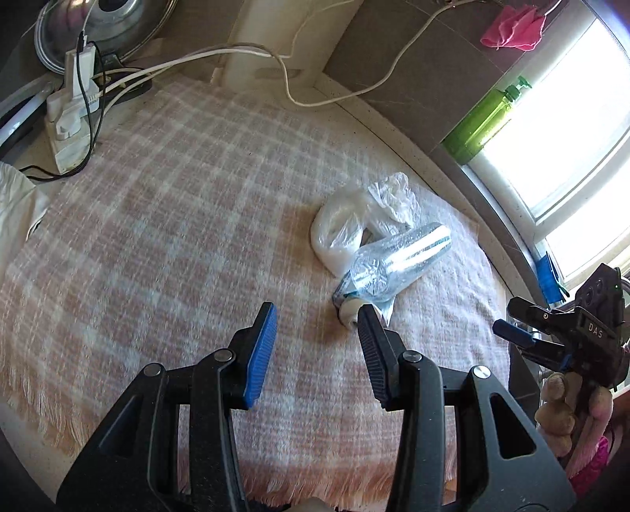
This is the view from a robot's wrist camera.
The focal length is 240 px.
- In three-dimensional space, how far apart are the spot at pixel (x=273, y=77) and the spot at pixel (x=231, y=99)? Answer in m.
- 0.140 m
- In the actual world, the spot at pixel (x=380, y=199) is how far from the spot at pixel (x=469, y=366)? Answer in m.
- 0.242 m
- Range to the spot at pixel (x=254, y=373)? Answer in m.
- 0.075 m
